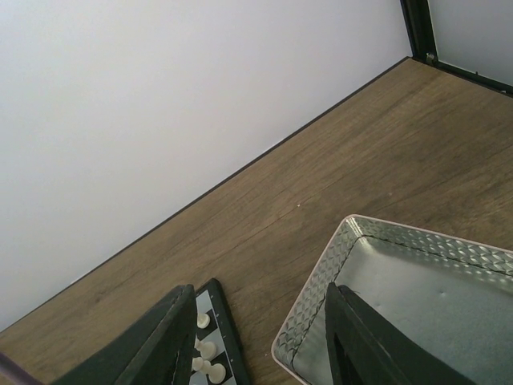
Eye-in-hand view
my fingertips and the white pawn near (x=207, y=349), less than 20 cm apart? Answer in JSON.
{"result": false}
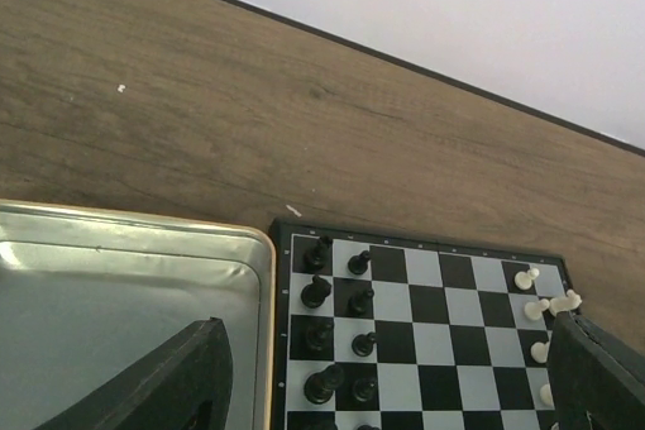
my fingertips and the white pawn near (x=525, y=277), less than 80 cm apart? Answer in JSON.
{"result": true}
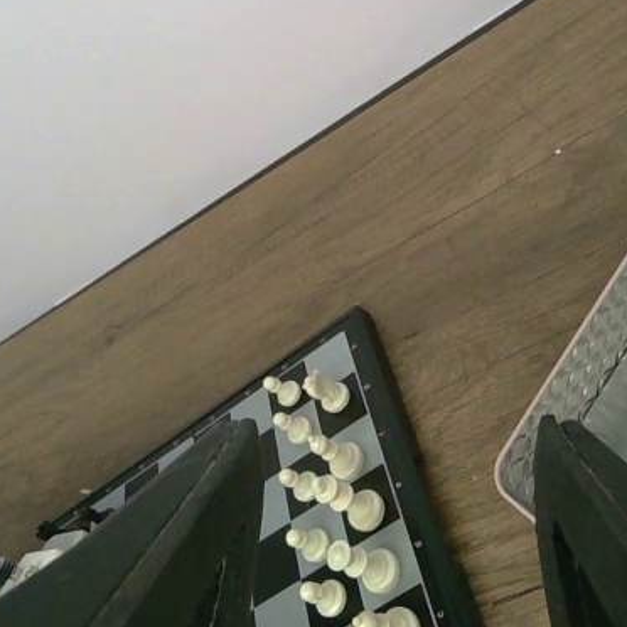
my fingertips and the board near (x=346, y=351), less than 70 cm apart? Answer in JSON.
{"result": true}
